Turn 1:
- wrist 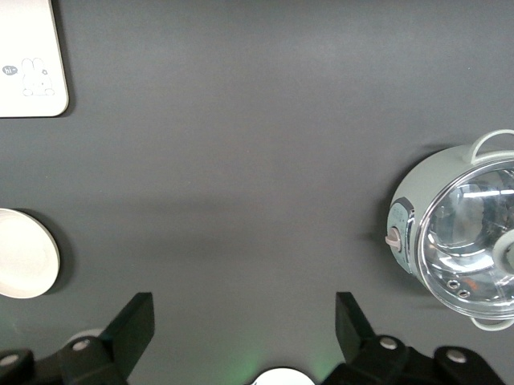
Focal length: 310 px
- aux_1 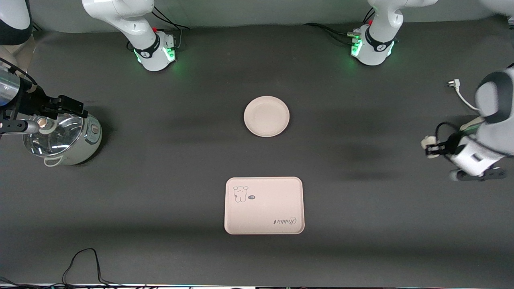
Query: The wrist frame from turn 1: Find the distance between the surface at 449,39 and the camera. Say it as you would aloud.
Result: forty-eight centimetres
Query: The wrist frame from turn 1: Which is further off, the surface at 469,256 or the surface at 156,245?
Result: the surface at 156,245
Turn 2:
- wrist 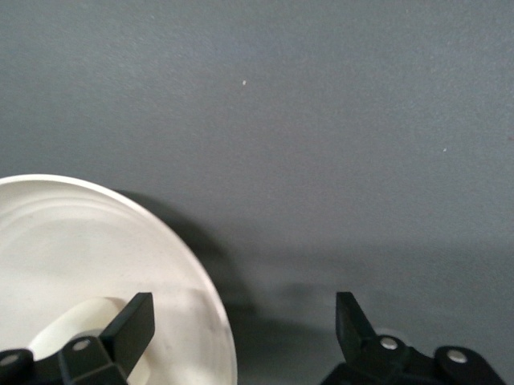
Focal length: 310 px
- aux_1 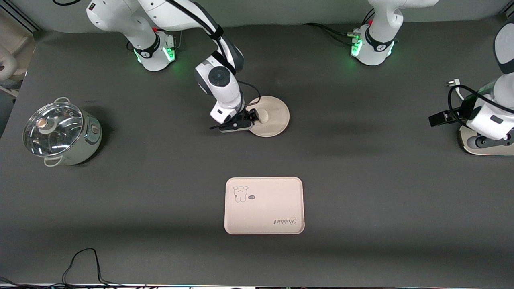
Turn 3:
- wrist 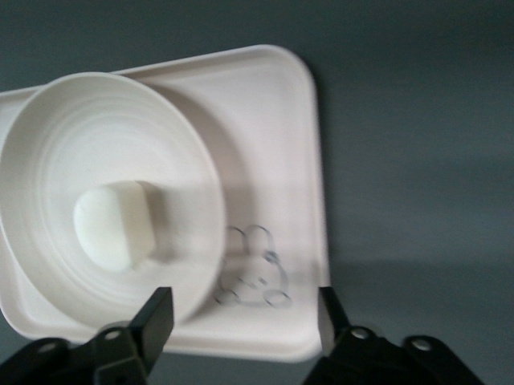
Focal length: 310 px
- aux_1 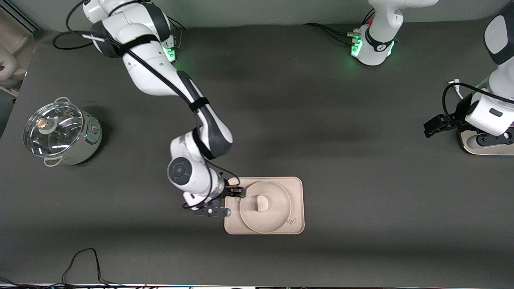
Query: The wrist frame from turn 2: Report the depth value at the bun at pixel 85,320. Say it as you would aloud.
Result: seventeen centimetres
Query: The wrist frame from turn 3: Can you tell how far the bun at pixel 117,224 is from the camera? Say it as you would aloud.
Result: twenty-three centimetres
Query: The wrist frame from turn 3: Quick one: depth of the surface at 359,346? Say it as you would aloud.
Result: ten centimetres
